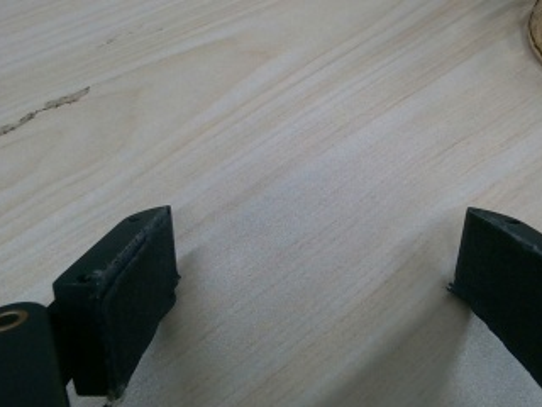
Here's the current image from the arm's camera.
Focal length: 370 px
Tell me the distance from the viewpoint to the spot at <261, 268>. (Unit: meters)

0.111 m

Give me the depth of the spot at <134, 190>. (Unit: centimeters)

12.4 cm

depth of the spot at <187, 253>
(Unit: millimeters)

113 mm

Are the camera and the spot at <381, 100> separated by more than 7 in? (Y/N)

N

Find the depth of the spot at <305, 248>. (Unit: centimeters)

11.3 cm

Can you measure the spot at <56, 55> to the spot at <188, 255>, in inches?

4.3 in

